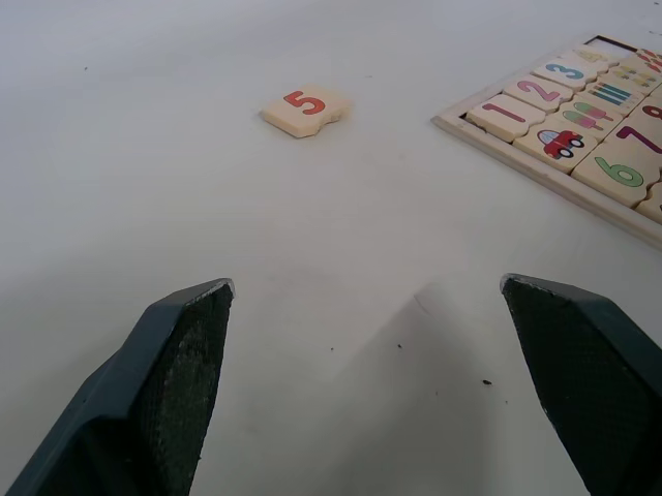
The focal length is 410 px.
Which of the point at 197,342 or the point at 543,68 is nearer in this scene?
the point at 197,342

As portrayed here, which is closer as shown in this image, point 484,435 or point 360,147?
point 484,435

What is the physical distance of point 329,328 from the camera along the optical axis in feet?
0.374

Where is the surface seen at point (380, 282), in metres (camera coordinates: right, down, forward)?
(0.015, 0.011, 0.126)

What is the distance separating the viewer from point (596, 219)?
0.158m

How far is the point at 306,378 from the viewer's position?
0.339ft

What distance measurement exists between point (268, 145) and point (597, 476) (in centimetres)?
14.6

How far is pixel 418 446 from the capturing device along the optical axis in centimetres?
9.5

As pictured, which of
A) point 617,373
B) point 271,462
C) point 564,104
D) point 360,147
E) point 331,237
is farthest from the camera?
point 564,104

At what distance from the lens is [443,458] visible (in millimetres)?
94

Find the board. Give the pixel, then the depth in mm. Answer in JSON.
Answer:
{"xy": [579, 114], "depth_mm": 205}

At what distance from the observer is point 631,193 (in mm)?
165

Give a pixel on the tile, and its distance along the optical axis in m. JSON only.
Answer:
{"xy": [305, 110], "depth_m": 0.185}

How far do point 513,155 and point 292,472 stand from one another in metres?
0.155

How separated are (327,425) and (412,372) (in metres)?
0.027

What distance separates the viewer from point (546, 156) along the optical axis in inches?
6.94

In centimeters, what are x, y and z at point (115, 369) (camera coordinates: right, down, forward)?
(-3.3, 1.8, 6.0)

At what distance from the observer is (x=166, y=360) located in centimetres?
6.4

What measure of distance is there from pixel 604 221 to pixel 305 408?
136 millimetres
